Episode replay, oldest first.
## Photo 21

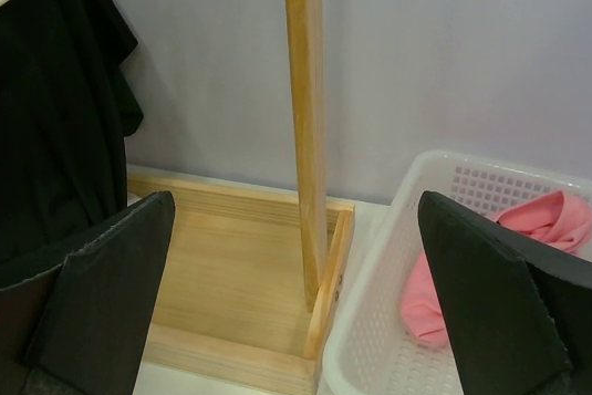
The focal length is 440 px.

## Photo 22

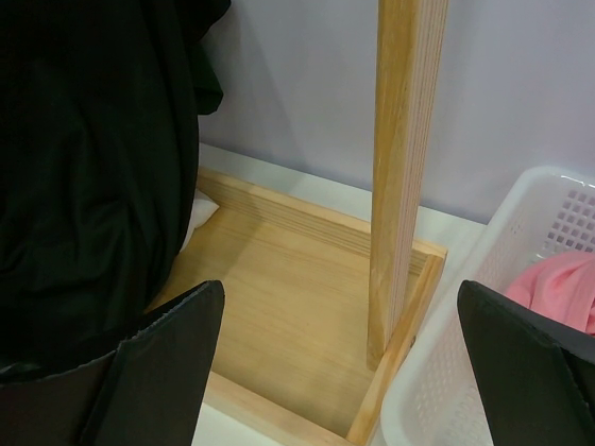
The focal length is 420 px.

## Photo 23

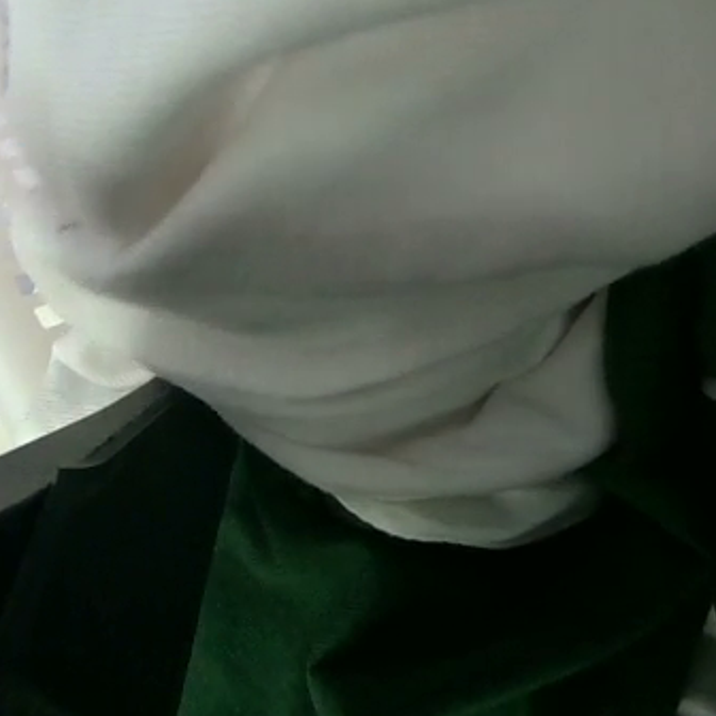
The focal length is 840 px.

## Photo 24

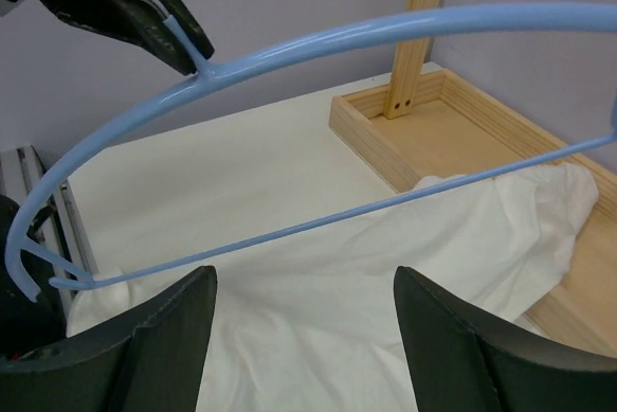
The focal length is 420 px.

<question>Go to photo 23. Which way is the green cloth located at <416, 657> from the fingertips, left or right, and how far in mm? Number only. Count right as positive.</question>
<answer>-6</answer>
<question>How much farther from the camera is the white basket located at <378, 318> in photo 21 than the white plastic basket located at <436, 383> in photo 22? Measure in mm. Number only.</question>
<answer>92</answer>
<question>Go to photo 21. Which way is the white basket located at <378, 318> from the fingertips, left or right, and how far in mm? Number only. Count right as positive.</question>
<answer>81</answer>
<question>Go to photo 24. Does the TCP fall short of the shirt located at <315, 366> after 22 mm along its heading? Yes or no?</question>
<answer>Yes.</answer>
